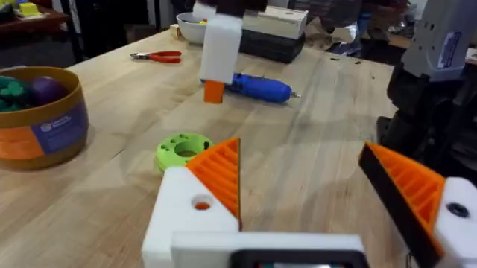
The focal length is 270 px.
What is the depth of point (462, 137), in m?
0.376
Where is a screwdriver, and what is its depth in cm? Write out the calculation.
Pixel: (257, 86)
Opposite edges: (257, 98), (262, 77)
Size in the image = sqrt((262 - 257)^2 + (98 - 77)^2) = 22 px
True size ≈ 4.6 cm
Distance from the camera = focal length * true size / size in the image = 270 * 4.6 / 22 = 56.5 cm
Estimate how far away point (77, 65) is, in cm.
66.4
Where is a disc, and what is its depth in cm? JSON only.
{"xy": [182, 151], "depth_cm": 42.6}
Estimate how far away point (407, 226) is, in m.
0.149
